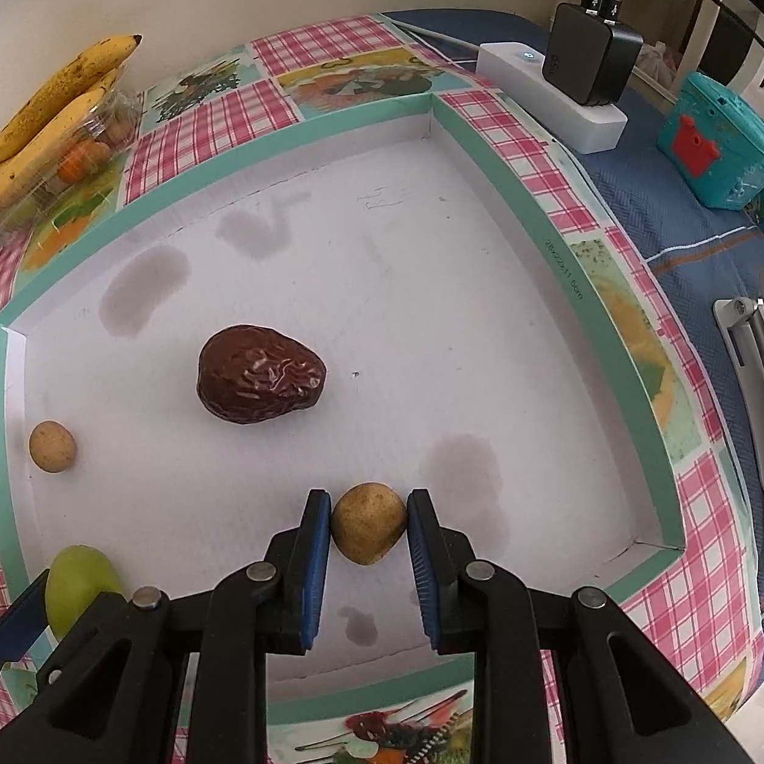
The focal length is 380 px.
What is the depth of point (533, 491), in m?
0.128
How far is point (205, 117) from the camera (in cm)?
20.5
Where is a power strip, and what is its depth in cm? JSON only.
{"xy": [588, 129], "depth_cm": 15.2}
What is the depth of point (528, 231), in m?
0.133
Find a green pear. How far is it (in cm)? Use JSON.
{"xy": [82, 571], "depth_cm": 10.8}
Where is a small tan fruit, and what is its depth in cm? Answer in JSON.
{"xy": [371, 513], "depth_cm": 11.3}
